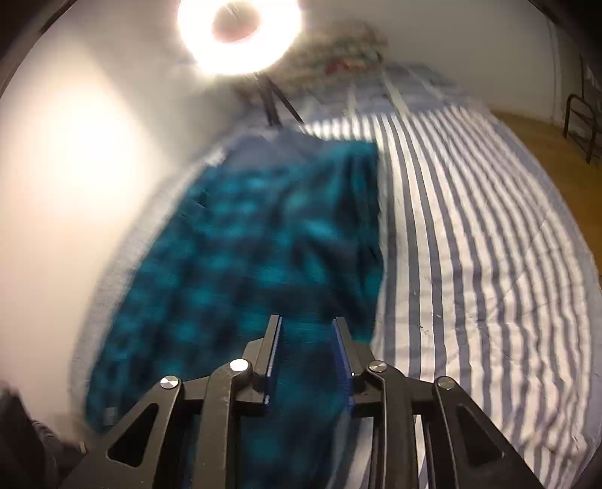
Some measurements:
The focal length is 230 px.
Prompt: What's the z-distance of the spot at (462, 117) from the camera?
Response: It's 37.9 centimeters away.

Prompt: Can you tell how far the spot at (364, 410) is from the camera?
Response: Close to 6.5 centimeters.

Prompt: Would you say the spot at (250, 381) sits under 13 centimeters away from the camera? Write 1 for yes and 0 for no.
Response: 1

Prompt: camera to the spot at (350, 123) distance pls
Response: Maybe 47.8 centimeters.

